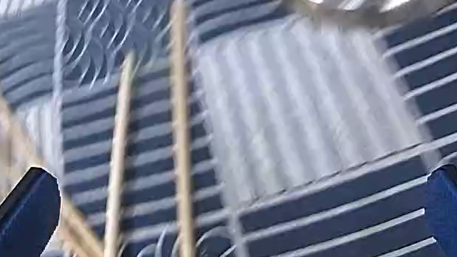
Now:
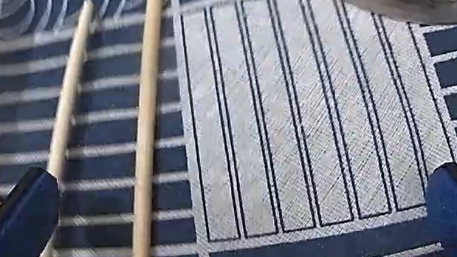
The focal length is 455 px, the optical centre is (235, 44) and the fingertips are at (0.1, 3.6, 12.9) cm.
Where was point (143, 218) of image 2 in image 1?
[185, 199]
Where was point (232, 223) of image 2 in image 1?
[251, 190]
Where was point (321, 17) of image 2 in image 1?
[304, 36]
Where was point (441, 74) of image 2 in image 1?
[398, 60]
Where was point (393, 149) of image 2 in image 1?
[368, 117]
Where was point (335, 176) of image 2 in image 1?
[325, 143]
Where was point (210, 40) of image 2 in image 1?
[222, 68]
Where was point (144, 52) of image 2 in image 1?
[175, 84]
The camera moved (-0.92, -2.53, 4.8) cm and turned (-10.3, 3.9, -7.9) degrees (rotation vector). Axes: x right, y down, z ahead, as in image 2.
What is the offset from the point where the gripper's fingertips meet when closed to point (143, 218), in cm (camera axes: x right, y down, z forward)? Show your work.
In image 1: (185, 199)
Lens distortion: noticeable, but triangulation still works here
Without the rotation = (185, 199) rotated by (10.3, -3.9, 7.9) degrees = (141, 103)
Shift in y = 103 - 218 = -115 px
Pixels from centre = 103 - 44 = 59 px
Depth = (focal length * move down - pixels from centre * move ahead) / shift = (455 * (-2.53) - 59 * 4.8) / (-115) = (-1151.15 - 283.2) / (-115) = -1434.35 / (-115) = 12.5 cm
Right of the camera ≈ -2.7 cm
Down from the camera ≈ 5.1 cm
From the fingertips = (right, down, depth) - fingertips = (-2.7, 5.1, 12.5) - (0.1, 3.6, 12.9) = (-2.8, 1.5, -0.4) cm
Would the fingertips close on that exact spot? maybe
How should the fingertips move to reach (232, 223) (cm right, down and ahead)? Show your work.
In image 1: (251, 190)
Lens distortion: noticeable, but triangulation still works here
Without the rotation = (251, 190) rotated by (10.3, -3.9, 7.9) degrees = (206, 103)
Shift in y = 103 - 223 = -120 px
Pixels from centre = 103 - 44 = 59 px
Depth = (focal length * move down - pixels from centre * move ahead) / shift = (455 * (-2.53) - 59 * 4.8) / (-120) = (-1151.15 - 283.2) / (-120) = -1434.35 / (-120) = 12.0 cm
Right of the camera ≈ -0.1 cm
Down from the camera ≈ 4.9 cm
From the fingertips = (right, down, depth) - fingertips = (-0.1, 4.9, 12.0) - (0.1, 3.6, 12.9) = (-0.2, 1.3, -0.9) cm
Would the fingertips close on that exact spot? yes
